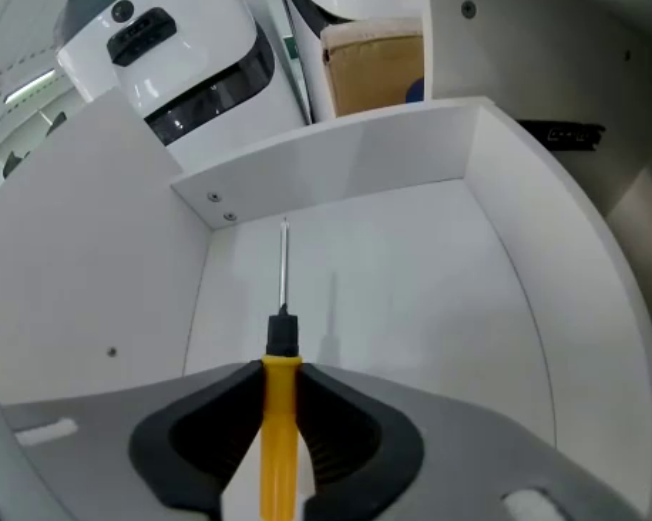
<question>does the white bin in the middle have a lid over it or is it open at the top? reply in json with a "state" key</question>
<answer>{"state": "open"}</answer>
<question>need distance the spot at (239, 289) to the screwdriver seen at (278, 429)
Report lengths in centimetres.</question>
<answer>roughly 12.8cm</answer>
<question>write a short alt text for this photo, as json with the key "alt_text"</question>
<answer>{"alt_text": "a gripper with black fingers holding a tool with a yellow and black handle above a white, curved-sided bin"}</answer>
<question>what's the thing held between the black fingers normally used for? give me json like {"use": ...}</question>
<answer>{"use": "turning screws to tighten or loosen them"}</answer>
<question>What's the depth to the spot at (202, 231)? Report lengths in centimetres.</question>
<answer>About 21.2cm.</answer>
